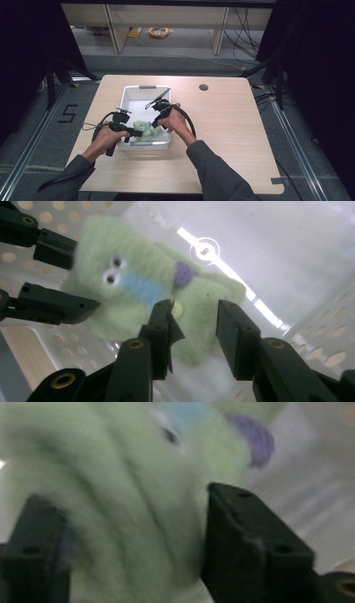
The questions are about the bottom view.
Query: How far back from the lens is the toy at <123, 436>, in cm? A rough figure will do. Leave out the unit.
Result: 8
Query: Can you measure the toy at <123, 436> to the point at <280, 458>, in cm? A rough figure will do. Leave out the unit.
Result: 13
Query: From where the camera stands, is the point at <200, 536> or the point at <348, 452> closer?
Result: point at <200, 536>
